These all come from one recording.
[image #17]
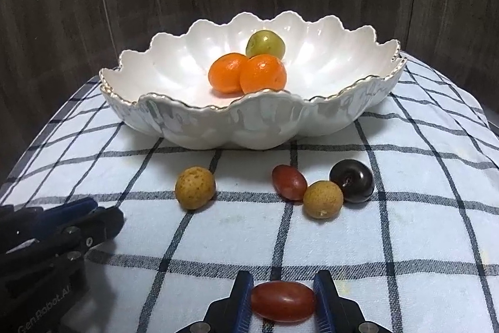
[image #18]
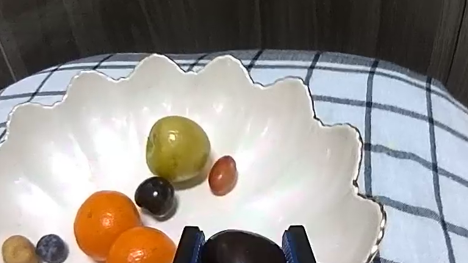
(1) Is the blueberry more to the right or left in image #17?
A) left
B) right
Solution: B)
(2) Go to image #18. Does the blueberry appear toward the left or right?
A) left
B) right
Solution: A)
